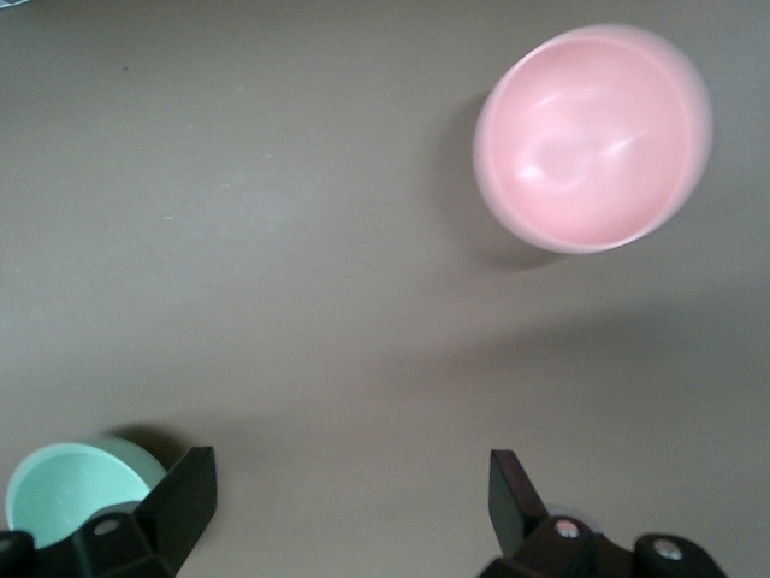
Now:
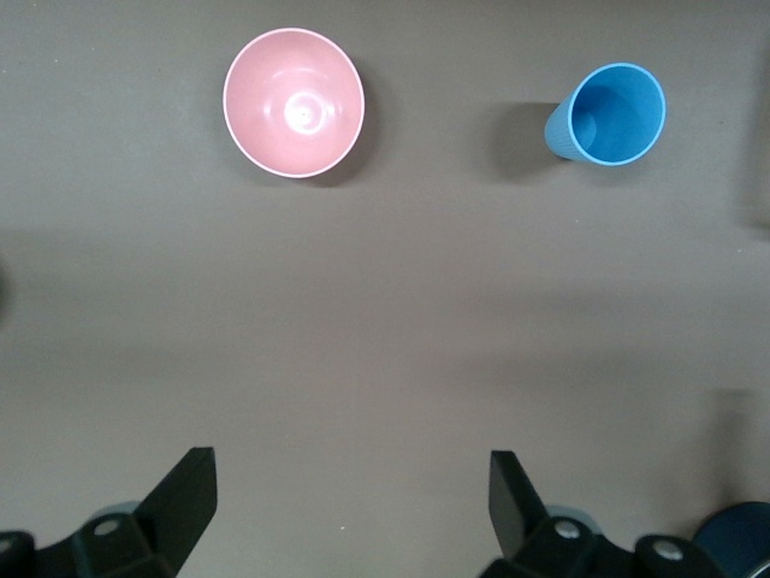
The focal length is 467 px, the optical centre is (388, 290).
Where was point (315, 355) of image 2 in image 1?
[648, 483]
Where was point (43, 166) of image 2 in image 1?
[233, 319]
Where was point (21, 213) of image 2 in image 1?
[217, 384]
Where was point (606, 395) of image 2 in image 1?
out of view
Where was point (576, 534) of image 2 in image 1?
on the gripper
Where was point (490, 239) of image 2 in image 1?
out of view
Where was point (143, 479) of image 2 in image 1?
out of view
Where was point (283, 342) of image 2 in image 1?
[597, 475]
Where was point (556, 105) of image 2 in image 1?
out of view
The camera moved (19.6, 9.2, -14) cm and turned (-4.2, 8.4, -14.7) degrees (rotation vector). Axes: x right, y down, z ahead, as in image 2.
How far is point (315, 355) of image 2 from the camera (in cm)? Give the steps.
Same point in image 1: (648, 483)
Lens distortion: small
Corrected for the turn = (648, 483) rotated by (4.2, -8.4, 14.7) degrees = (512, 480)
Shift in x = 512 - 315 = 197 px
Pixels from centre = 512 - 388 = 124 px
Depth = (focal length · move right - pixels from centre · move ahead) / shift = (467 · 19.6 - 124 · (-14)) / 197 = (9153.2 - (-1736)) / 197 = 10889.2 / 197 = 55.3 cm
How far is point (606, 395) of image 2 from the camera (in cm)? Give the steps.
Same point in image 1: out of view, so can't triangulate
Estimated depth ≈ 55.4 cm
